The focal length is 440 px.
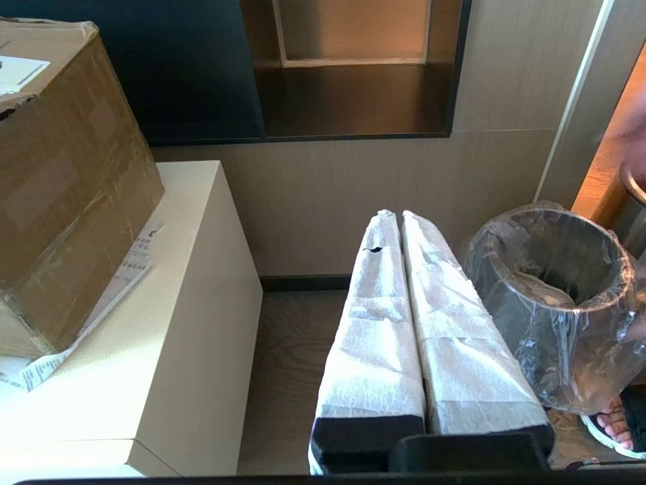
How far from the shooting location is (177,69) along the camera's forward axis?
0.606m

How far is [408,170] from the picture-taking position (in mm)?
707

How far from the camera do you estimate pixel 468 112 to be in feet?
2.062

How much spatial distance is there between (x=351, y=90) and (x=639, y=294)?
53.7 centimetres

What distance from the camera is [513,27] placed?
539 millimetres

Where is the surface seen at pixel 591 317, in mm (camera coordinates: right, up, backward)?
(344, -96, -524)

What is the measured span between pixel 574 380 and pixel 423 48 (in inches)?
24.29

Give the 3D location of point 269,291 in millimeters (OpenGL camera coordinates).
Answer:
(-114, -108, -968)

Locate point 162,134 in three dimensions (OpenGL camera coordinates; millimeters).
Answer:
(-240, 164, -684)

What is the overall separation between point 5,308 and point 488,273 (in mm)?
539

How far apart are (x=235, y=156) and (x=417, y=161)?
0.290m

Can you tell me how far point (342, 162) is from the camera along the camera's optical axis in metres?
0.703

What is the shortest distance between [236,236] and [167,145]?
179mm

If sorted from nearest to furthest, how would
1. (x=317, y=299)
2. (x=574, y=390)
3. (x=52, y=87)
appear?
(x=52, y=87)
(x=574, y=390)
(x=317, y=299)

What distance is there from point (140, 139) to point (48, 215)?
15.5cm

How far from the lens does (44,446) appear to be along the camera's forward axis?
0.355 metres

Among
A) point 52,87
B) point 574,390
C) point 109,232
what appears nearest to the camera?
point 52,87

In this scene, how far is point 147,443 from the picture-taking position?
1.220 feet

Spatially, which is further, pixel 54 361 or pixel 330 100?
pixel 330 100

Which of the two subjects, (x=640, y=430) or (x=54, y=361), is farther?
(x=640, y=430)

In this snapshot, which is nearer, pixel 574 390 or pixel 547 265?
pixel 574 390

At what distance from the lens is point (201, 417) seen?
493 millimetres

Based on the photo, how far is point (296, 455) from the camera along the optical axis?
0.734m
